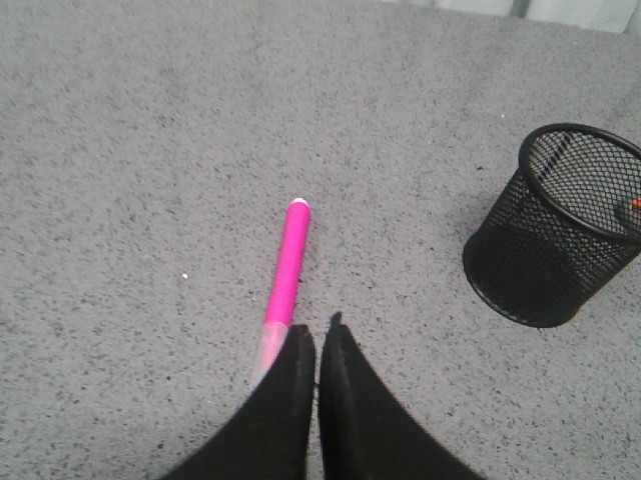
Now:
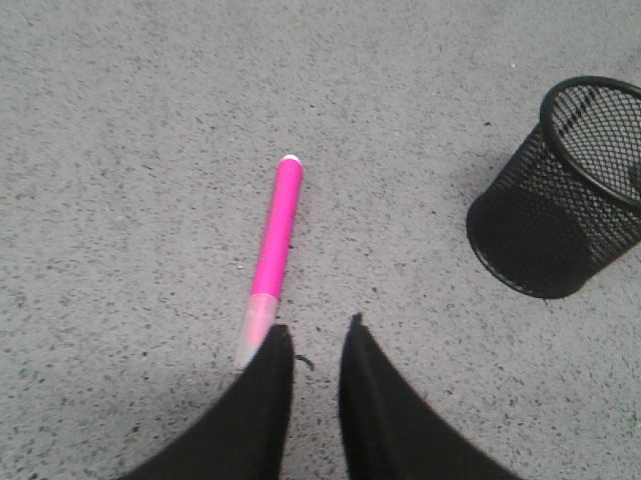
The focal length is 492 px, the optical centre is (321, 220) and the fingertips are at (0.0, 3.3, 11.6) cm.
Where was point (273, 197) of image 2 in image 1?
[283, 236]
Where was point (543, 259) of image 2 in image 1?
[534, 289]
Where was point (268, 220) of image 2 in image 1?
[280, 257]
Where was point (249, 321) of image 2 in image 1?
[263, 347]
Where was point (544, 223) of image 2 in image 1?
[533, 256]
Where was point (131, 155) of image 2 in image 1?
[156, 201]
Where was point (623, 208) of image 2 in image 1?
[600, 239]
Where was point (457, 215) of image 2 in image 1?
[453, 251]
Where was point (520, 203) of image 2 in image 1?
[510, 238]
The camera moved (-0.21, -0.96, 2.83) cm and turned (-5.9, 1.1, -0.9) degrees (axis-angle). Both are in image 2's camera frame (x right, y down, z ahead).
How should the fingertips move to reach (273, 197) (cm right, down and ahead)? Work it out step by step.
Same point in image 1: (283, 236)
Lens distortion: small, but the shift is too small to rely on once the turn is undone
Estimated depth ≈ 28.8 cm
Right of the camera = (x - centre x) × depth / focal length = (273 - 321) × 28.8 / 492 = -2.8 cm
Down from the camera = (y - centre y) × depth / focal length = (197 - 220) × 28.8 / 492 = -1.3 cm
From the fingertips = (right, down, depth) - fingertips = (-2.8, -1.3, 28.8) - (0.0, 3.3, 11.6) = (-2.8, -4.6, 17.2) cm
Would the fingertips close on that exact spot? no
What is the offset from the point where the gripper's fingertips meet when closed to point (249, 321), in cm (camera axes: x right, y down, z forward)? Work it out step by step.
Same point in image 1: (263, 347)
Lens distortion: small
Corrected for the turn = (263, 347) rotated by (5.9, -1.1, 0.9) degrees = (253, 293)
Parallax in y = 293 - 321 = -28 px
Pixels from centre = 293 - 220 = 73 px
Depth = (focal length × move down - pixels from centre × move ahead) / parallax = (492 × (-0.96) - 73 × 2.83) / (-28) = (-472.32 - 206.59) / (-28) = -678.91 / (-28) = 24.2 cm
Right of the camera = (x - centre x) × depth / focal length = (249 - 321) × 24.2 / 492 = -3.5 cm
Down from the camera = (y - centre y) × depth / focal length = (321 - 220) × 24.2 / 492 = 5.0 cm
From the fingertips = (right, down, depth) - fingertips = (-3.5, 5.0, 24.2) - (0.0, 3.3, 11.6) = (-3.5, 1.7, 12.6) cm
Would the fingertips close on that exact spot? no
